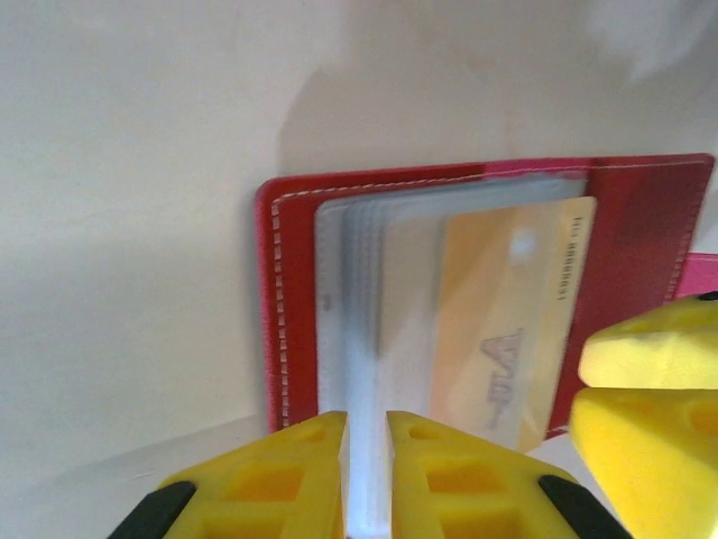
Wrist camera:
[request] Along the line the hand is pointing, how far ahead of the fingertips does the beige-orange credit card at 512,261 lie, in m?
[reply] Roughly 0.035 m
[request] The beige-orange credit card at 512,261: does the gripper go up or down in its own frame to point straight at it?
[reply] Up
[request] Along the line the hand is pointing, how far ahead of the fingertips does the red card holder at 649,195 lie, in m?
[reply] Roughly 0.075 m
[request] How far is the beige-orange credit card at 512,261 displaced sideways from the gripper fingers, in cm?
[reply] 3.8 cm right
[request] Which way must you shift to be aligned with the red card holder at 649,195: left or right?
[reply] Right
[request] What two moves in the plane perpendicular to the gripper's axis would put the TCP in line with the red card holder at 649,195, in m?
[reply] 0.096 m right, 0.030 m up
